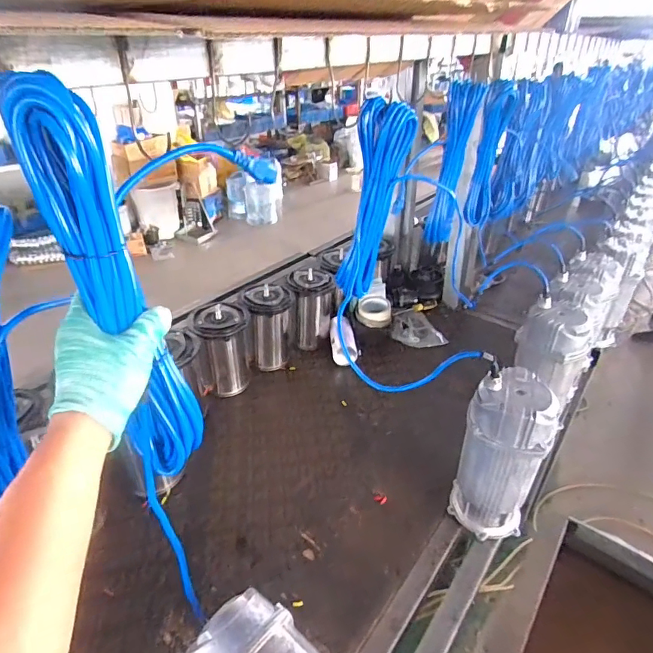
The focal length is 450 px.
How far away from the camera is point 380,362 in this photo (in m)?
1.282

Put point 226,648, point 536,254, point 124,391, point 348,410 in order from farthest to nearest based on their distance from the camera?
point 536,254 > point 348,410 > point 226,648 > point 124,391

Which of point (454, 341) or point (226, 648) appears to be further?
point (454, 341)

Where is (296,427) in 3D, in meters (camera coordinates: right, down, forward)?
(-0.071, 0.237, 1.059)

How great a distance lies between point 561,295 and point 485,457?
466mm

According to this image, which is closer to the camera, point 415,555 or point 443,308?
point 415,555

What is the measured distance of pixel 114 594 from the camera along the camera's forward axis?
72.8 centimetres

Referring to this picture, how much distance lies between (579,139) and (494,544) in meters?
1.945

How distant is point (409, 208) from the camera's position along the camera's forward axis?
1.548 m

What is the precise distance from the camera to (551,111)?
58.11 inches

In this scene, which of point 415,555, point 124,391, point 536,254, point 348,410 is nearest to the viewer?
point 124,391

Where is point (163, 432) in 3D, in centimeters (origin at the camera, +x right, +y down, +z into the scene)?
(-16.8, 10.9, 46.6)

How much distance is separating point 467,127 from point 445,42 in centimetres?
35.9

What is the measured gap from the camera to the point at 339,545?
2.667 feet

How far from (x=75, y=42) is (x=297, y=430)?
0.825m

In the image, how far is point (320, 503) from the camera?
88.0cm

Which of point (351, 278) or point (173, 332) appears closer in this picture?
point (351, 278)

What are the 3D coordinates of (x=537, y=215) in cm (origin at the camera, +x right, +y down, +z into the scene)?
(108.0, -56.8, 231.7)

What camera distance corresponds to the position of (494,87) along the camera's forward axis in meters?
1.128

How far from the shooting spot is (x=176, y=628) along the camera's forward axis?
2.274ft

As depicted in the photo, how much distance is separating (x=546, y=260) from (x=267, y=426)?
89.6cm

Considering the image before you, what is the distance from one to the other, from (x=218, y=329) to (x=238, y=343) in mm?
78

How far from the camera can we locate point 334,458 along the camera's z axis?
0.967 m
